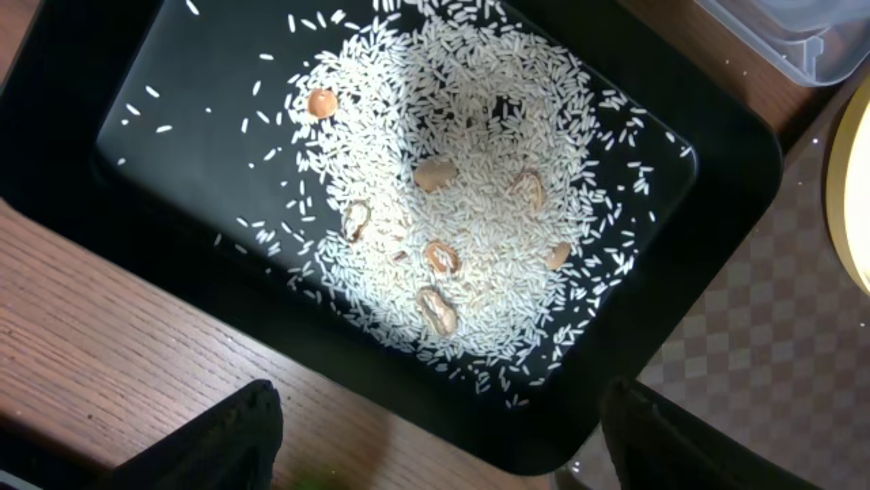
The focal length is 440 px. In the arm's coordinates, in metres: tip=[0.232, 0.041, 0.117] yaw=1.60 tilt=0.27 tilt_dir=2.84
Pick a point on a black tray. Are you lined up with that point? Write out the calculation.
Black tray: pixel (79, 49)
Spot straight below the gripper: (414, 264)
Offset right in the image ≈ -0.128 m
Offset up in the image ≈ 0.091 m
Image right, in the arm's axes = (cos(yaw), sin(yaw)) = (cos(1.60), sin(1.60)) = (-0.029, 1.000)
Image up, in the arm's axes = (-sin(yaw), cos(yaw)) = (-1.000, -0.029)
Move = offset right × image right + offset up × image up = -0.128 × (-0.029, 1.000) + 0.091 × (-1.000, -0.029) = (-0.087, -0.131) m
Goal = tip + move = (0.232, 0.041) + (-0.087, -0.131) = (0.145, -0.090) m
Length of the move = √((-0.087)² + (-0.131)²) = 0.157 m
Lined up (within 0.02 m)? 0.157 ≥ 0.02, so no
